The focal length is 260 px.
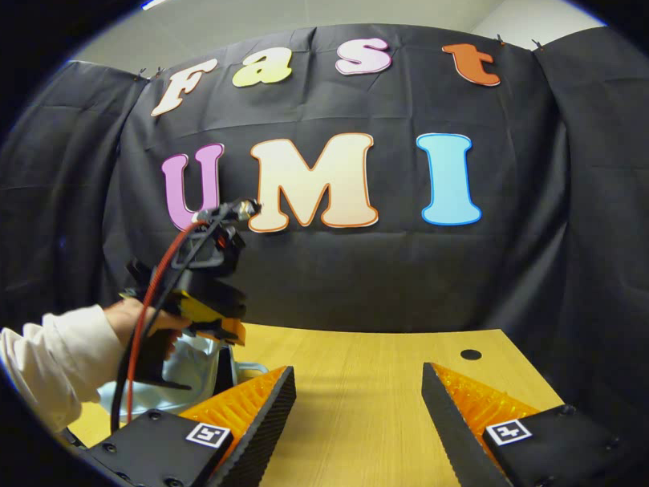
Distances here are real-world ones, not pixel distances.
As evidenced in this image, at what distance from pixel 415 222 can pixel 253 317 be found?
0.598 metres

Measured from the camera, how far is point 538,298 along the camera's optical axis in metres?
0.571

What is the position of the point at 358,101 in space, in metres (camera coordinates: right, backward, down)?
(0.088, -0.698, -0.520)

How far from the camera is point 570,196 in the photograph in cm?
51.4

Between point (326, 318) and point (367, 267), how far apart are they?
0.214m

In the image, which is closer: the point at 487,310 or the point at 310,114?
the point at 487,310

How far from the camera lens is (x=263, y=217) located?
0.728m

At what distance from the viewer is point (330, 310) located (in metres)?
0.716

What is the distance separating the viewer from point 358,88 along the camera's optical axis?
701 millimetres

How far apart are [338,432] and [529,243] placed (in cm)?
74.2

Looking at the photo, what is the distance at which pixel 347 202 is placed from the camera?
683 millimetres

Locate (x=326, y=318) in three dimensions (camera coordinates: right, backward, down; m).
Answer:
(0.001, -0.722, 0.250)

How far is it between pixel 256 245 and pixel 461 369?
665 millimetres

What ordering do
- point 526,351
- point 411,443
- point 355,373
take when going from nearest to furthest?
point 411,443 < point 355,373 < point 526,351

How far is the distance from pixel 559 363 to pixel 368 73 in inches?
52.18

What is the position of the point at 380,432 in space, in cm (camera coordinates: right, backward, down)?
(8.1, -30.9, 35.6)

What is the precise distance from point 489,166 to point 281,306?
0.781 m

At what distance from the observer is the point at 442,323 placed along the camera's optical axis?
25.65 inches

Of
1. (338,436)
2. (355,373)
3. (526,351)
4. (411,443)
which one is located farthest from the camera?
(526,351)

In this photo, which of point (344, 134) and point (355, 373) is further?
point (344, 134)

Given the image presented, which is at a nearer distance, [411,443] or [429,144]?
[411,443]

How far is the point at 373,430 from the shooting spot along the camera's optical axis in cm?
31.6

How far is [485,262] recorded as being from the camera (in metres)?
0.611
